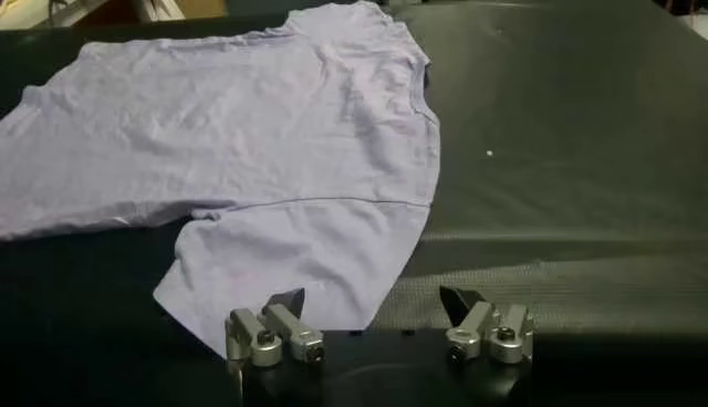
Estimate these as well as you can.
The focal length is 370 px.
- Tell me which of pixel 451,34 and pixel 533,214 is more distant from the lens. Format: JSON
- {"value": "pixel 451,34"}
- depth of pixel 211,116
(Unit: millimeters) A rough figure will do. Format: JSON
- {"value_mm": 445}
- Report the depth value at pixel 176,128. (Unit: millimeters) A rough figure will do. Format: JSON
- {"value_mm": 436}
- how much behind pixel 106,335 is pixel 189,90
(Unit: millimeters) A rough figure will do. Format: JSON
- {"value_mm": 232}
- Work out how far pixel 68,341 is from the camera's viewpoint. (Unit: millimeters) A rough figure will do. Format: JSON
- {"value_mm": 263}
